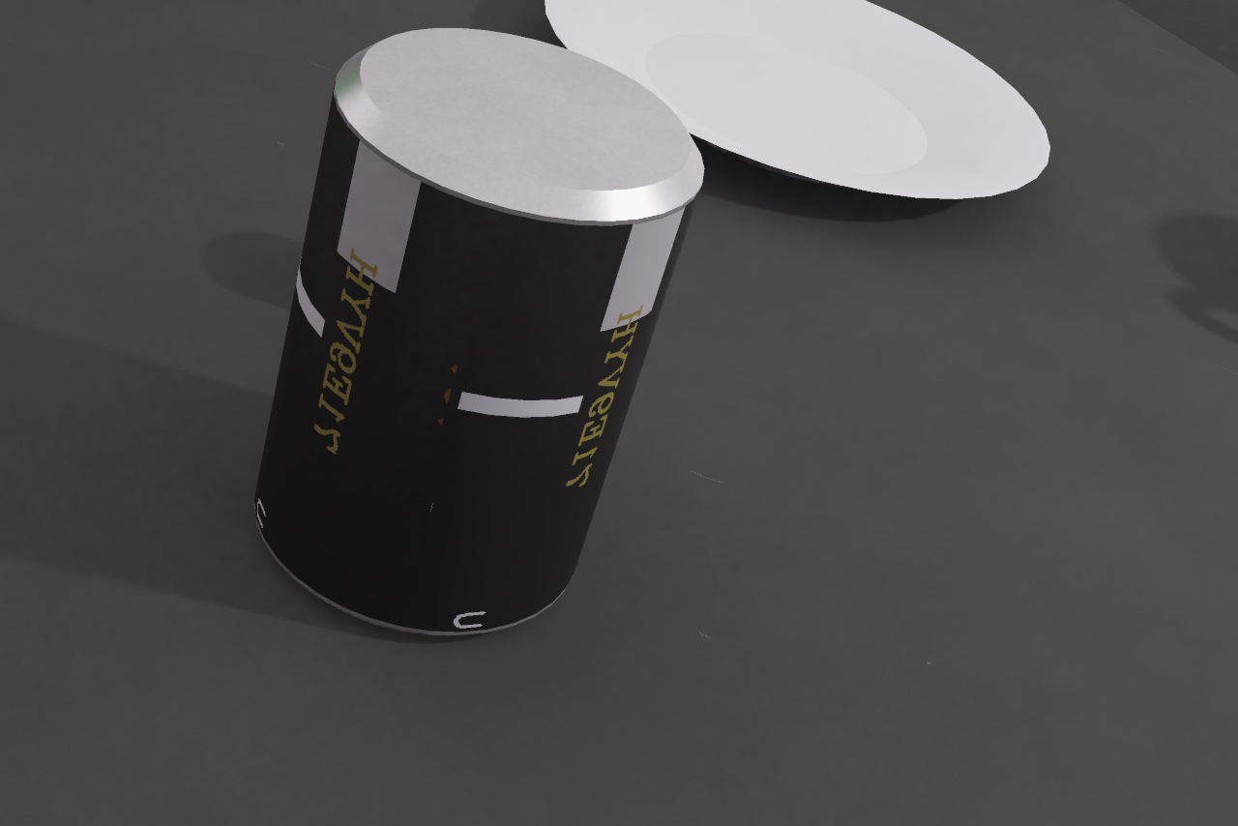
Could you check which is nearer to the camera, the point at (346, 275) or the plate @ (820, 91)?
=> The point at (346, 275)
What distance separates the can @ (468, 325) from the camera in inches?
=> Approx. 12.9 in
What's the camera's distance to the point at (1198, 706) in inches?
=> Approx. 16.9 in
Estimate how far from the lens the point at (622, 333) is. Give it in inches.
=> Approx. 13.5 in
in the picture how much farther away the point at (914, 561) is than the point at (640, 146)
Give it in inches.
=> Approx. 4.2 in
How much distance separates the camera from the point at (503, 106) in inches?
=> Approx. 13.3 in
